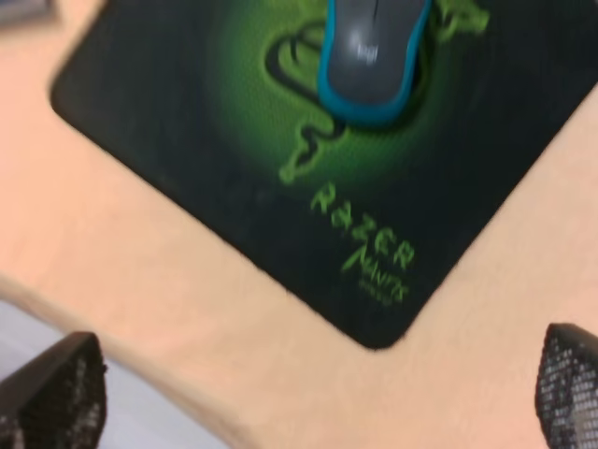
[INFO] hand-cam up/down offset from the gripper axis to the mouse: Up: 5.3 cm.
[INFO] the mouse left/right of gripper: Right.
[INFO] forward end effector travel left to the mouse: 22.6 cm.
